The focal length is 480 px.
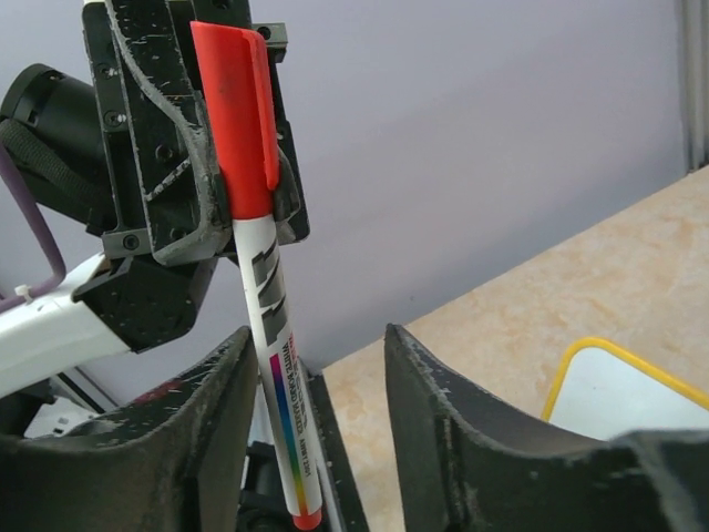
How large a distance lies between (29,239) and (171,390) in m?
0.617

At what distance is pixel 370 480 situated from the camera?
1.866ft

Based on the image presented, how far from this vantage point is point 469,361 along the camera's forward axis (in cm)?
64.6

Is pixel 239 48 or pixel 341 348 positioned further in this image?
pixel 341 348

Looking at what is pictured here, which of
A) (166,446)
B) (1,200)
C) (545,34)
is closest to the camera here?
(166,446)

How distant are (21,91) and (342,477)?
523 millimetres

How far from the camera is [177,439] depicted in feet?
0.218

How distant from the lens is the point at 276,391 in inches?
4.90

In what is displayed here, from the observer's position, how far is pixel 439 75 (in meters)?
0.634

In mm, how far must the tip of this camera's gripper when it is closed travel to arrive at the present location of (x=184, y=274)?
157

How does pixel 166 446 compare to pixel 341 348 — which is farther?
pixel 341 348

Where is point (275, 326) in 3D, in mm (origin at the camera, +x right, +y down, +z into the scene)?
(-20, 15, 120)

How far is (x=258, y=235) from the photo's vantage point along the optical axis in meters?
0.117

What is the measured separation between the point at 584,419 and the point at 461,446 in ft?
0.922

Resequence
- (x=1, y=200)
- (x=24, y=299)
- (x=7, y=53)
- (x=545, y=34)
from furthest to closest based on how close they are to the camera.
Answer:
1. (x=545, y=34)
2. (x=1, y=200)
3. (x=7, y=53)
4. (x=24, y=299)

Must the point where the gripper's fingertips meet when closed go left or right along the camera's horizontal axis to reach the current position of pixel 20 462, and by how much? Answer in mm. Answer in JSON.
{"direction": "left", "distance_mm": 16}

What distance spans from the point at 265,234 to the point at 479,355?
1.891 feet

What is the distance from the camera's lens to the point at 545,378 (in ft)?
1.905

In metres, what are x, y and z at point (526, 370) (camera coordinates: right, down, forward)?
(0.213, 0.130, 0.600)

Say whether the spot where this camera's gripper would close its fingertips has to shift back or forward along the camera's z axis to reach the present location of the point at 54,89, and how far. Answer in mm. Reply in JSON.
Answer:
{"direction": "forward", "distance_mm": 89}

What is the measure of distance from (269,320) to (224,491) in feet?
0.136

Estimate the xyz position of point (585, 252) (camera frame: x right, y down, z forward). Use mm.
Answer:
(339, -20, 716)

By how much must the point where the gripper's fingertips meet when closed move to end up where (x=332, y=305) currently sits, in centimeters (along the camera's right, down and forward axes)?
(-2.5, 4.1, 61.6)

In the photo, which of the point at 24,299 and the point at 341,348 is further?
the point at 341,348

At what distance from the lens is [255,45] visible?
0.112m

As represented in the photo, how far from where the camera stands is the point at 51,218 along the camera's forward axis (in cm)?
56.4

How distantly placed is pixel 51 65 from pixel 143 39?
0.454 meters
